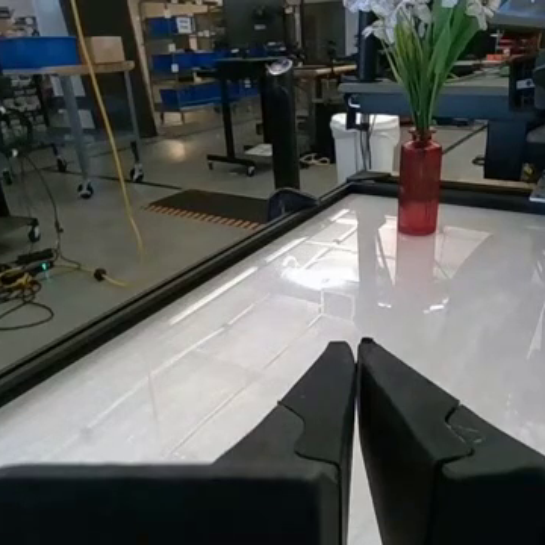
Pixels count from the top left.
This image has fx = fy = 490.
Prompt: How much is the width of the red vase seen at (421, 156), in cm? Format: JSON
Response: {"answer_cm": 4.9}

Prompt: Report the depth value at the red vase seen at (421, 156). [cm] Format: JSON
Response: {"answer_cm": 59.9}

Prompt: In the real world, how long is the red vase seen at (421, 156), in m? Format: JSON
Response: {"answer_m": 0.125}

